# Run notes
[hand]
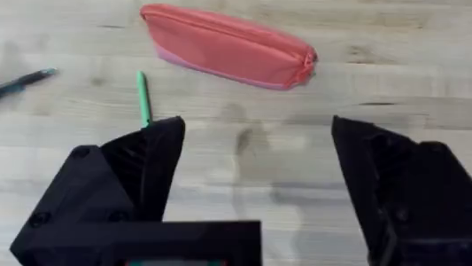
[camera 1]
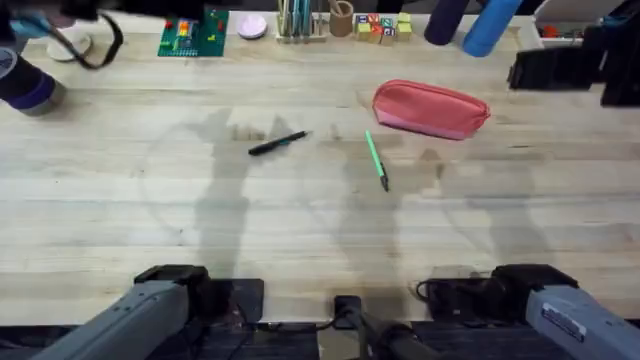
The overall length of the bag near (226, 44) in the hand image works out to 0.22 meters.
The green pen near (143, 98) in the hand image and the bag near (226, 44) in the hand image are 0.16 meters apart.
